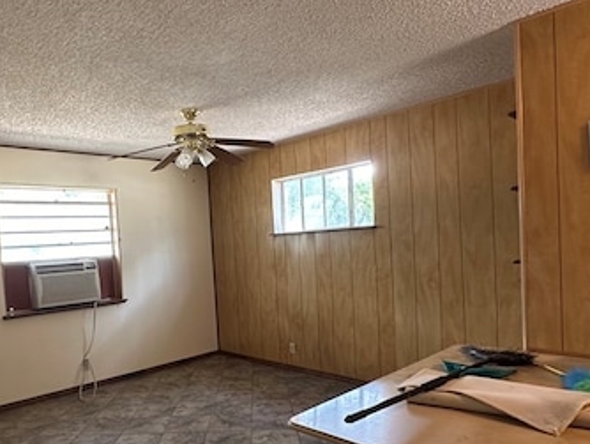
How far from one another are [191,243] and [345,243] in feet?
6.21

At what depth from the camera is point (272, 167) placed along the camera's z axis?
4.67 m

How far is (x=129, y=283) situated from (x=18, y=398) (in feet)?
4.90

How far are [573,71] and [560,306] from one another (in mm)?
1056

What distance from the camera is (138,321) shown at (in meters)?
4.45

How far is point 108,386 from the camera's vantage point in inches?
159

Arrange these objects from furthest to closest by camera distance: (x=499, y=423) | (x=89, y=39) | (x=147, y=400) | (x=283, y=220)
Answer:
(x=283, y=220) → (x=147, y=400) → (x=89, y=39) → (x=499, y=423)

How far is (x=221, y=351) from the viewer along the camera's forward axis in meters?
5.24

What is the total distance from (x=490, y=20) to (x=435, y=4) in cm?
39

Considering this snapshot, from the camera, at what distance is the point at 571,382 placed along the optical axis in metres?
1.57

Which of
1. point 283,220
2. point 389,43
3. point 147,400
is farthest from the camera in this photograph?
point 283,220

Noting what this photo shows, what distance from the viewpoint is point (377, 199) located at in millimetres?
4001

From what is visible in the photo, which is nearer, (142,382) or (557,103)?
(557,103)

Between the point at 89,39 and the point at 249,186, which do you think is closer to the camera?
the point at 89,39

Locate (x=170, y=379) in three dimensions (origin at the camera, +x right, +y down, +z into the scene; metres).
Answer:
(-1.31, 1.62, 4.29)

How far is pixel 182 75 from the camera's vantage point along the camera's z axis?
2549mm

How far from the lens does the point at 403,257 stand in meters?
3.85

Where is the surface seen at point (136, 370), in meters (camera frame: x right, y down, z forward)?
(-1.71, 1.59, 4.39)

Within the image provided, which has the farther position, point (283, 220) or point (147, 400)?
point (283, 220)

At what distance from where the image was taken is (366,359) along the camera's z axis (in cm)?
405

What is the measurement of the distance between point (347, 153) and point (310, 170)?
0.41 m

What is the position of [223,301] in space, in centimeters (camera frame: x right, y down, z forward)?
(-90, 97, 521)

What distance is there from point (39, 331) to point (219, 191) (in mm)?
2478
